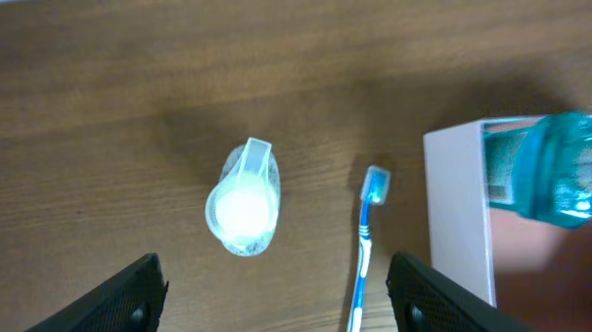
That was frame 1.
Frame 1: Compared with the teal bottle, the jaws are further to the left in the image.
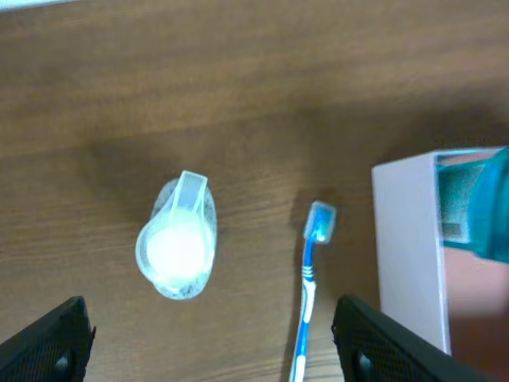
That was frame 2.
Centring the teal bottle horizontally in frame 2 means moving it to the left.
